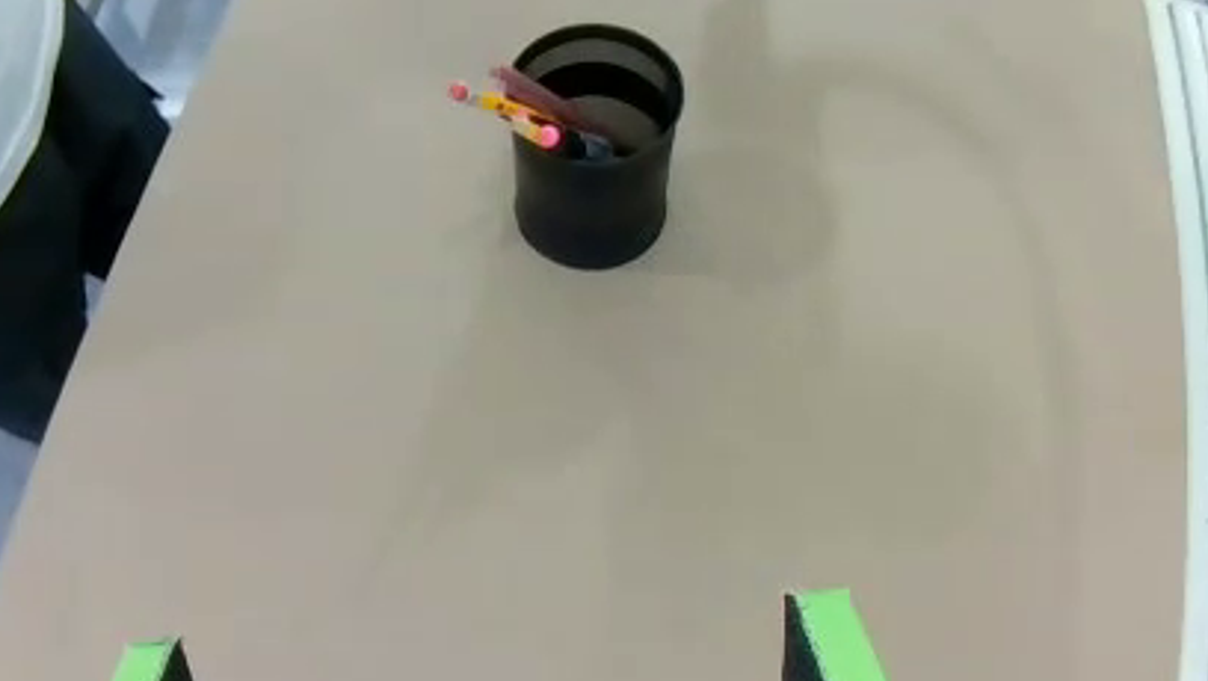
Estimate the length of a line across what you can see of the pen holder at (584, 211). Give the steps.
True span ≈ 12.3 cm
Edges: (592, 268), (601, 28)
Span in pixels = √((601 - 592)² + (268 - 28)²) = 240 px
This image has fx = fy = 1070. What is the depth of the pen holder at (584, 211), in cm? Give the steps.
Depth = focal length · true span / span in pixels = 1070 · 12.3 / 240 = 54.8 cm
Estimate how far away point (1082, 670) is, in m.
0.45
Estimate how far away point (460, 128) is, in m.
0.60
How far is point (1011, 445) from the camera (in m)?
0.50
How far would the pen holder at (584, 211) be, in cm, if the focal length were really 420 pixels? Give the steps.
Depth = focal length · true span / span in pixels = 420 · 12.3 / 240 = 21.5 cm
